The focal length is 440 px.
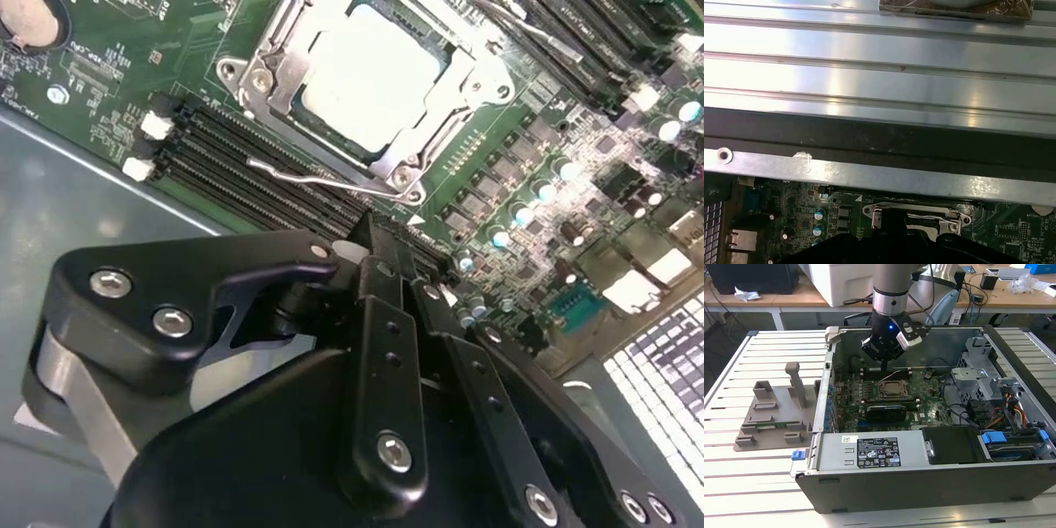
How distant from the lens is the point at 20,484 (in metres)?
0.299

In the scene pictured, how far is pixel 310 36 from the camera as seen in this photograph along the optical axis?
159mm

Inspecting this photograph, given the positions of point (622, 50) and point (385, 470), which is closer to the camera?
point (385, 470)

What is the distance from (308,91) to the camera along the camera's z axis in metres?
0.169

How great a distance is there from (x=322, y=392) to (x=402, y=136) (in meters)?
0.129

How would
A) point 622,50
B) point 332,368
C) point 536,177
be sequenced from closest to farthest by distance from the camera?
point 332,368
point 622,50
point 536,177

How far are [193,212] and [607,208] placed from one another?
0.196 metres

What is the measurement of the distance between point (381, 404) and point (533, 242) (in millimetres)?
172

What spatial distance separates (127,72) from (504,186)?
0.166 meters

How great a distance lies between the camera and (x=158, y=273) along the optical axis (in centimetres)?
8.1

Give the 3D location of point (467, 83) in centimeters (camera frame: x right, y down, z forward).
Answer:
(4.6, -6.9, 16.9)

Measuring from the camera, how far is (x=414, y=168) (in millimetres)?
190

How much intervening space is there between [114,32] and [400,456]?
18.0 cm

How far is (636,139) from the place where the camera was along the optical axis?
0.620 feet

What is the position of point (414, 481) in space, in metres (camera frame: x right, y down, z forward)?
(0.009, 0.032, 0.062)

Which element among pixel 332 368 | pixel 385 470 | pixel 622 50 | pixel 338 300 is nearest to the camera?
pixel 385 470

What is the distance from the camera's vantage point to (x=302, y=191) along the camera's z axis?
0.650 feet

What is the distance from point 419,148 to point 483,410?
128 mm

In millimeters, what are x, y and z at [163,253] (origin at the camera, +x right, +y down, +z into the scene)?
(-37, -1, 86)

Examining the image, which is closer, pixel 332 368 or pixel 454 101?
pixel 332 368

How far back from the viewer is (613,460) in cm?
9.0

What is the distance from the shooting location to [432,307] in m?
0.122
